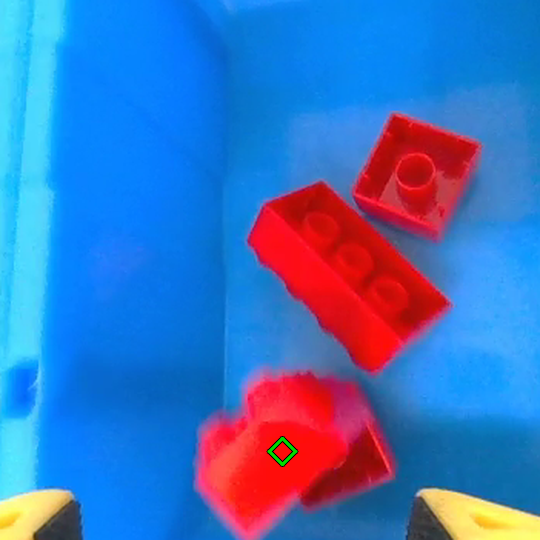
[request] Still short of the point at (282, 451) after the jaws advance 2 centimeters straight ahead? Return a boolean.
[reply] true
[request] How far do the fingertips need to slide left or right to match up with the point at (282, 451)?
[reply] right 0.9 centimeters
